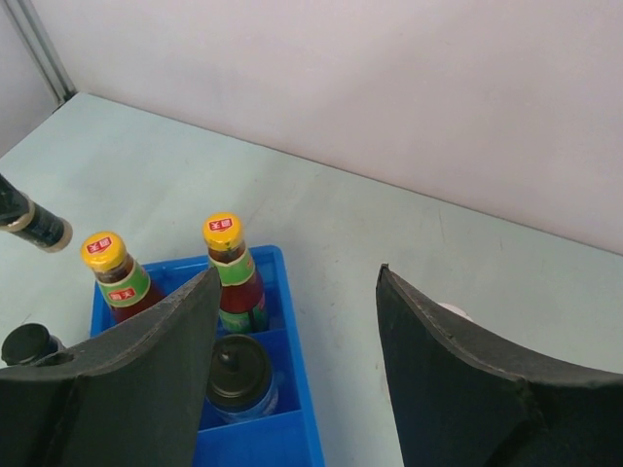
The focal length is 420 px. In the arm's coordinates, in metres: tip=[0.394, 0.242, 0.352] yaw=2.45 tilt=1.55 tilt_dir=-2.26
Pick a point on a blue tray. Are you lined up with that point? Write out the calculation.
Blue tray: at (275, 440)
Where the gripper would land if lowered vertically: (305, 439)
Gap right in the picture ≈ -0.031 m
Gap up in the picture ≈ 0.014 m
Picture right, in the arm's axes = (cos(yaw), sin(yaw)) = (cos(2.45), sin(2.45)) = (-0.770, 0.638)
Picture up, in the arm's axes = (-sin(yaw), cos(yaw)) = (-0.638, -0.770)
Move = gap right × picture right + gap up × picture up = -0.031 × (-0.770, 0.638) + 0.014 × (-0.638, -0.770) = (0.015, -0.031) m
New position = tip + move = (0.394, 0.242) + (0.015, -0.031) = (0.409, 0.211) m
Length of the move = √(0.015² + (-0.031)²) = 0.034 m
Lined up (within 0.02 m)? 0.034 ≥ 0.02, so no
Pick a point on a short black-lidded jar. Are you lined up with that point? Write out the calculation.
Short black-lidded jar: at (29, 344)
Where the gripper would land if lowered vertically: (305, 439)
Gap right in the picture ≈ -0.251 m
Gap up in the picture ≈ 0.073 m
Picture right, in the arm's axes = (cos(yaw), sin(yaw)) = (cos(2.45), sin(2.45)) = (-0.770, 0.638)
Picture up, in the arm's axes = (-sin(yaw), cos(yaw)) = (-0.638, -0.770)
Move = gap right × picture right + gap up × picture up = -0.251 × (-0.770, 0.638) + 0.073 × (-0.638, -0.770) = (0.147, -0.216) m
New position = tip + move = (0.394, 0.242) + (0.147, -0.216) = (0.541, 0.026) m
Length of the move = √(0.147² + (-0.216)²) = 0.261 m
Lined up (within 0.02 m)? 0.261 ≥ 0.02, so no
